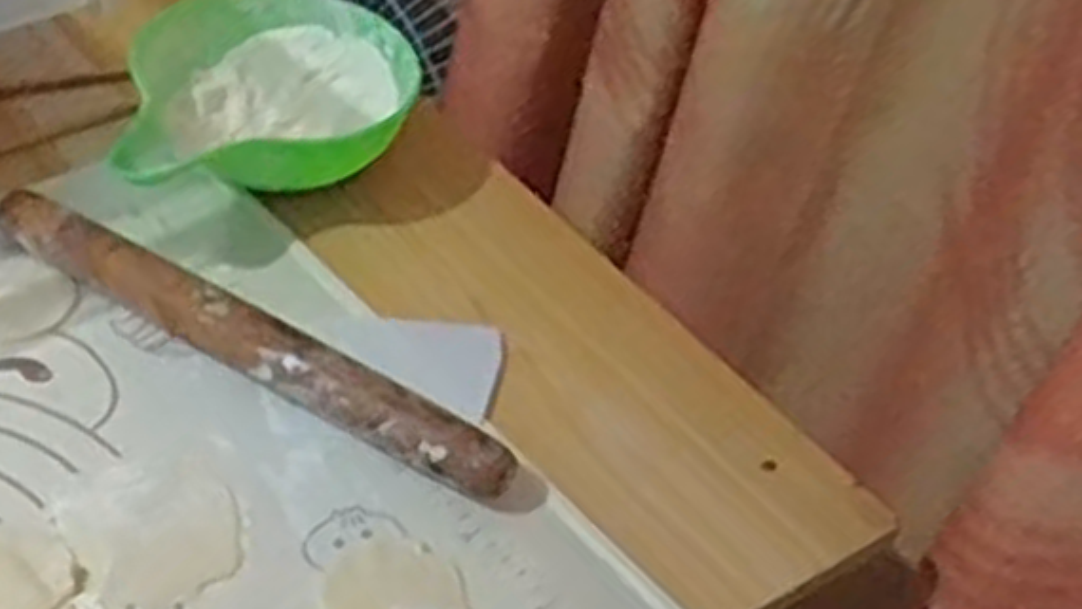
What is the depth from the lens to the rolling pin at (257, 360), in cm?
59.7
